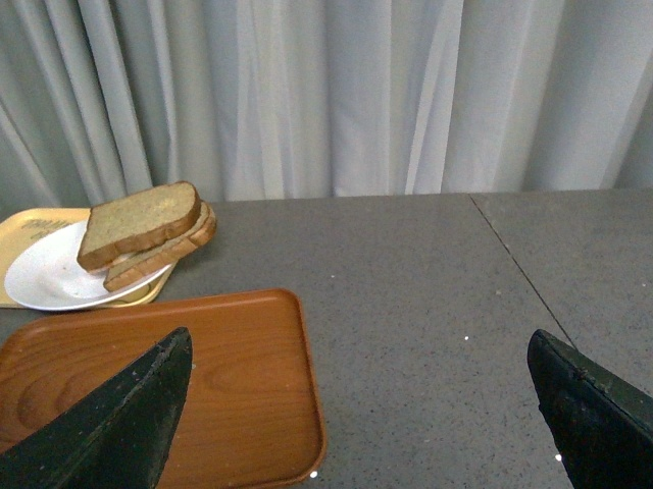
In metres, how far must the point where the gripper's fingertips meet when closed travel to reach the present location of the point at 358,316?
0.36

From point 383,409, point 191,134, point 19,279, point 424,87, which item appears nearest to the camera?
point 383,409

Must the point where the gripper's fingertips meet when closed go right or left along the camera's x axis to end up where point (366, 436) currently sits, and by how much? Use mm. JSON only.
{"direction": "right", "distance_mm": 25}

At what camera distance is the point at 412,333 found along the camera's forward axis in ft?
1.41

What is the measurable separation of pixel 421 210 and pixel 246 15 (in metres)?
0.38

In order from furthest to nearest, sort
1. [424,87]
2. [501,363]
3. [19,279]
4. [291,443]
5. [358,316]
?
[424,87] → [19,279] → [358,316] → [501,363] → [291,443]

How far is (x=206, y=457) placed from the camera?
32.0 centimetres

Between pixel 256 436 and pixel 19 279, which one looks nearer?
pixel 256 436

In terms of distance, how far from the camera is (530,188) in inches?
28.74

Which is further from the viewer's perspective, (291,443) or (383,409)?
(383,409)

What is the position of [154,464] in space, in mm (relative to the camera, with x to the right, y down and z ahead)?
(-35, 44, 83)

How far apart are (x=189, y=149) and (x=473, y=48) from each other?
44.8 cm

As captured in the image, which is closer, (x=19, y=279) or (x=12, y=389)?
(x=12, y=389)

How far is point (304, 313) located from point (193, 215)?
7.05 inches

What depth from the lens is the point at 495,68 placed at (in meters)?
0.57

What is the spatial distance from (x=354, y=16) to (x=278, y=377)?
45.4 cm

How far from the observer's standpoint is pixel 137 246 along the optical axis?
0.47 m

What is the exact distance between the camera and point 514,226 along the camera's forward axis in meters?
0.61

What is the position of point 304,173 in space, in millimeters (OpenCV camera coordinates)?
(-37, -128, 686)

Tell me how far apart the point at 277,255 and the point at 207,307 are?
12.9 cm

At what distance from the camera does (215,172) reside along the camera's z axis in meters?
0.68

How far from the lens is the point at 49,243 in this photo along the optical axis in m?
0.56

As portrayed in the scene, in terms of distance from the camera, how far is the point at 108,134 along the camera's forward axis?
2.039ft

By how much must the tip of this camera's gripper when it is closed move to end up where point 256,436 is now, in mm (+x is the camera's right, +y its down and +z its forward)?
(-66, 132, 233)

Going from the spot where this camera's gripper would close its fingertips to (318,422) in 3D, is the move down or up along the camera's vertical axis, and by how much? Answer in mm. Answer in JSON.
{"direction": "down", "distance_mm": 123}

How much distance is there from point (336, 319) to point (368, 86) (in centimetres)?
33.5

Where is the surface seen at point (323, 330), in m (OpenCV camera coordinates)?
(-0.003, 0.087, 0.434)
